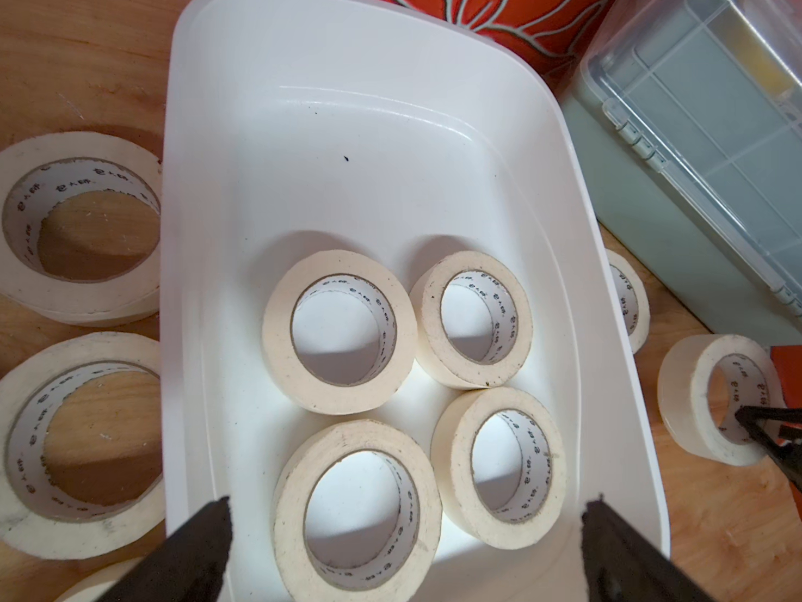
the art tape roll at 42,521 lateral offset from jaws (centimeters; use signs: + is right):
-18
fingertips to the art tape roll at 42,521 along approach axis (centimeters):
6
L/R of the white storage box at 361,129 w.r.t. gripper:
left
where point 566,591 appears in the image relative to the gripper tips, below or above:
below
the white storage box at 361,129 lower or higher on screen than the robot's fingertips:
higher
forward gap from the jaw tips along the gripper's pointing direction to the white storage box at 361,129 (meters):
0.33
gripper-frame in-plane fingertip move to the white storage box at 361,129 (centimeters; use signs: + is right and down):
[-4, -7]
